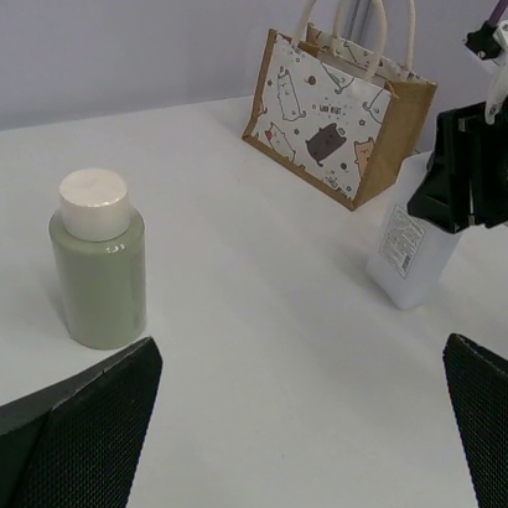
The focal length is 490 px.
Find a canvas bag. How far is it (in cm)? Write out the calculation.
Pixel: (340, 112)
Edges: (262, 69), (428, 111)
Size in pixels = sqrt((428 - 262)**2 + (111 - 69)**2) = 171 px
True size ~ 23.6 cm
Depth = focal length * true size / size in pixels = 490 * 23.6 / 171 = 67.6 cm
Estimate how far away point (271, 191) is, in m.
0.667
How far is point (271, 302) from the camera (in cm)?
52.3
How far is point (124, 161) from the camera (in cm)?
64.1
